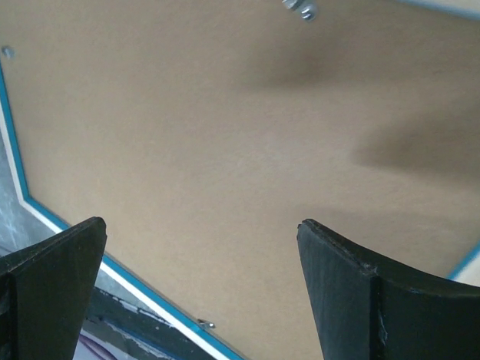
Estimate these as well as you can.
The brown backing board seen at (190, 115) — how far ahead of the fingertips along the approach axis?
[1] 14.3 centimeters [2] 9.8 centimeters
[2] 9.8 centimeters
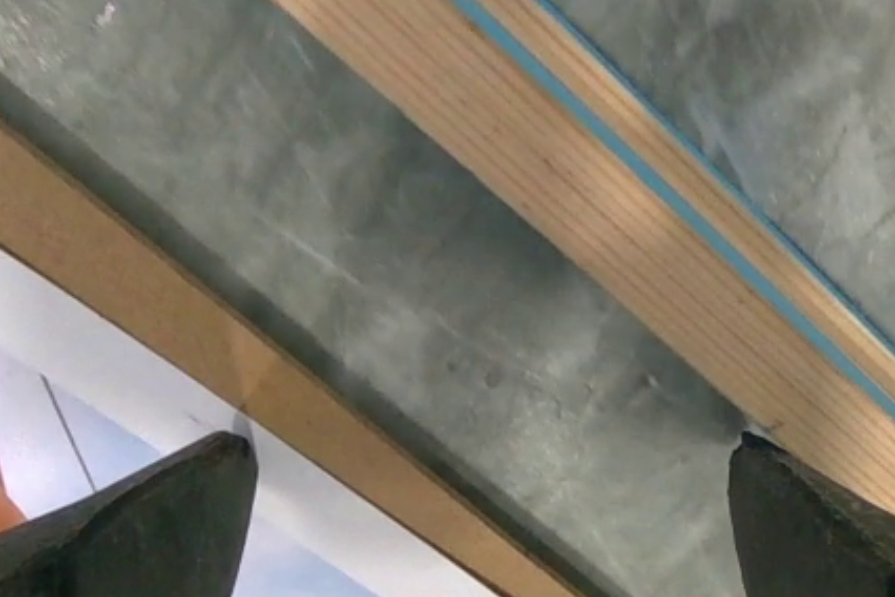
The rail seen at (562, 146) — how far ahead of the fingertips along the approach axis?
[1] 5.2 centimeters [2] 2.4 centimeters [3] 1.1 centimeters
[2] 2.4 centimeters
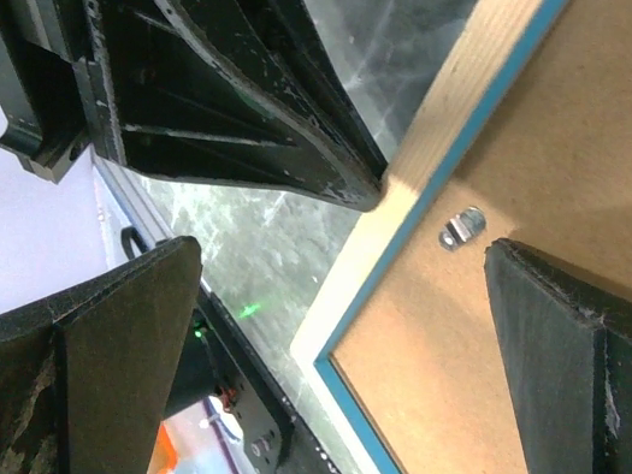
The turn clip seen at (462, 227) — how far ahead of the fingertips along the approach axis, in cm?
1.1 centimeters.
